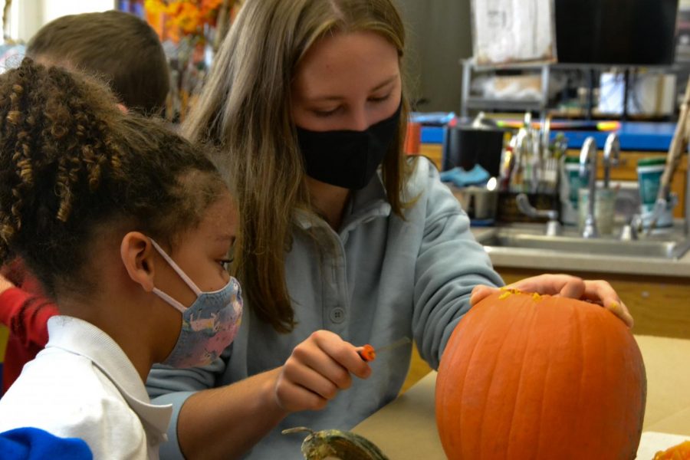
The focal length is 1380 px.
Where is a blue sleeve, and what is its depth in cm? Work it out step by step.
Location: (445, 270)
Opposite edges: (437, 172), (437, 368)
Size in the image = 368 − 172 = 196 px
True size ≈ 24.4 cm
Distance = focal length × true size / size in the image = 1380 × 24.4 / 196 = 171.8 cm
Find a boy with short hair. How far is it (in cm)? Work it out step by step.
Location: (109, 54)
Opposite edges: (43, 27), (169, 80)
Size in the image = √((169 − 43)² + (80 − 27)²) = 137 px
True size ≈ 20.8 cm
Distance = focal length × true size / size in the image = 1380 × 20.8 / 137 = 209.5 cm
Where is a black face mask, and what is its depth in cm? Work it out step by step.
Location: (347, 152)
Opposite edges: (304, 165), (396, 133)
Size in the image = √((396 − 304)² + (165 − 133)²) = 97 px
True size ≈ 11.8 cm
Distance = focal length × true size / size in the image = 1380 × 11.8 / 97 = 167.9 cm
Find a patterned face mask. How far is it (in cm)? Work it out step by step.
Location: (203, 320)
Opposite edges: (169, 256), (203, 365)
Size in the image = √((203 − 169)² + (365 − 256)²) = 114 px
True size ≈ 11.7 cm
Distance = focal length × true size / size in the image = 1380 × 11.7 / 114 = 141.6 cm
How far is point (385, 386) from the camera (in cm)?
170.4
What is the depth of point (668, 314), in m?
2.418
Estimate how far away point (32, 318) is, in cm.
167.7
